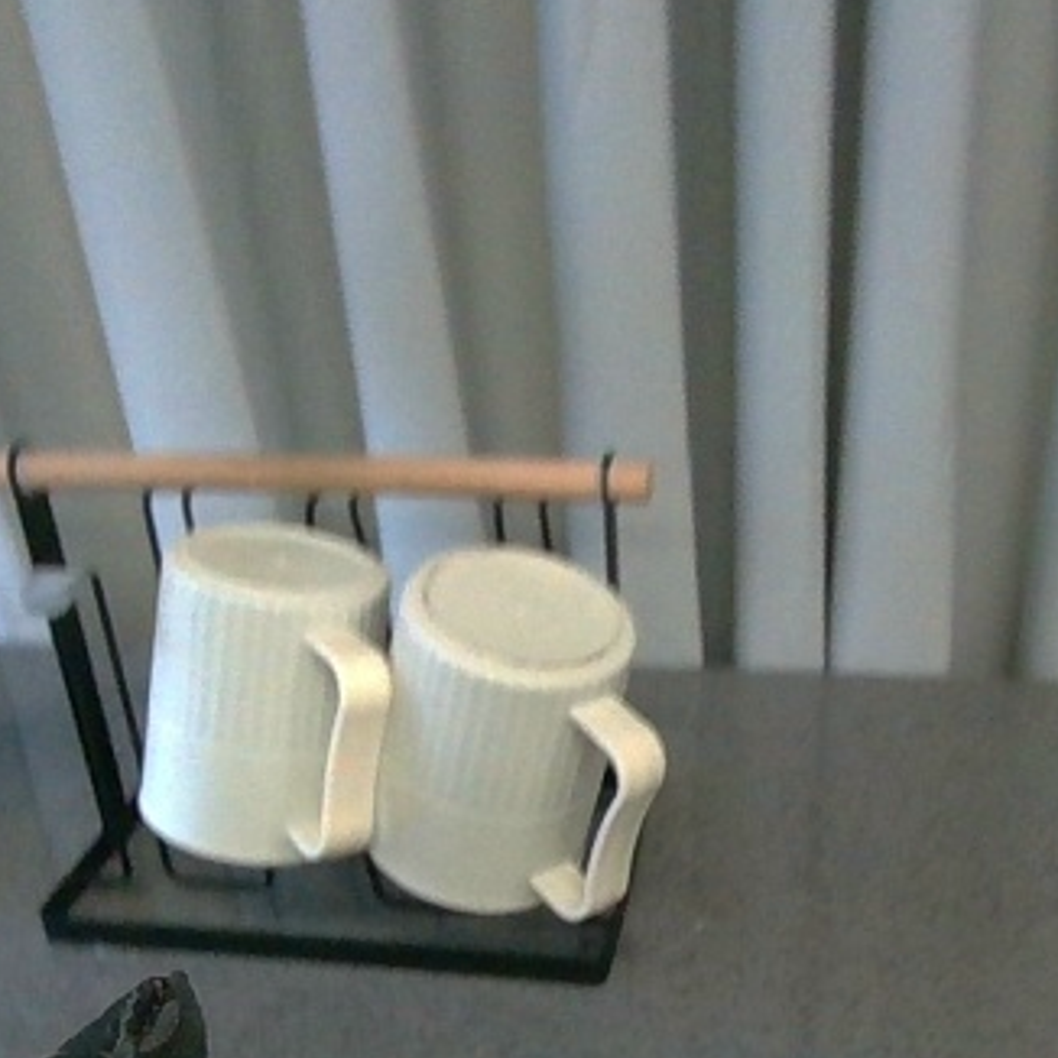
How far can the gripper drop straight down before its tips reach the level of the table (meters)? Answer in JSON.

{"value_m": 0.249}

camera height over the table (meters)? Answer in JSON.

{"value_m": 0.317}

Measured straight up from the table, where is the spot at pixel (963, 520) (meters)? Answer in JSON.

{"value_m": 0.078}

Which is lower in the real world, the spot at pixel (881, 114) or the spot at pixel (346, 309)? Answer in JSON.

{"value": "spot at pixel (346, 309)"}

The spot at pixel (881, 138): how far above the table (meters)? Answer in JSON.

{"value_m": 0.262}

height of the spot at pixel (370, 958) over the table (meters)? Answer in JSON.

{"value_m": 0.000}

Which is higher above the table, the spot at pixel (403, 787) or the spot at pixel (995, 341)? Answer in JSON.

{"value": "spot at pixel (995, 341)"}

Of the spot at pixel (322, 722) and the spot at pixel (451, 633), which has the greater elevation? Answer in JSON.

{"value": "spot at pixel (451, 633)"}

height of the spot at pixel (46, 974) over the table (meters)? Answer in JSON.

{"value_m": 0.000}

